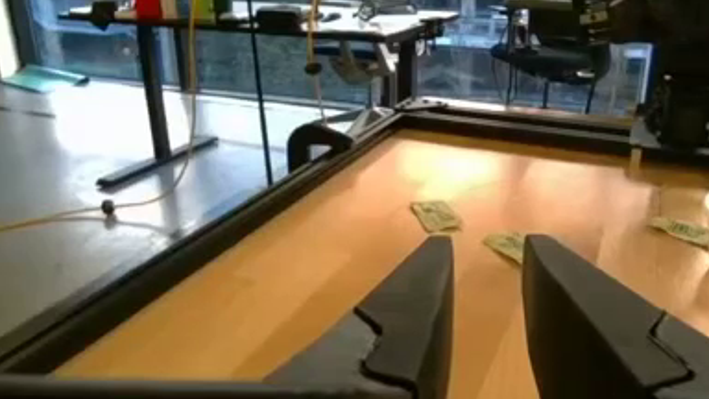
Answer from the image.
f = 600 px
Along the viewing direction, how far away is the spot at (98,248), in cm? about 233.3 cm
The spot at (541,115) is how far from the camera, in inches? about 32.1 in
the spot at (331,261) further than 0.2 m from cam yes
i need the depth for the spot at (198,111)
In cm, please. about 362.7 cm
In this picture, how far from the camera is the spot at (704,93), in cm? about 64.1 cm
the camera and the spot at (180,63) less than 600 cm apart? yes
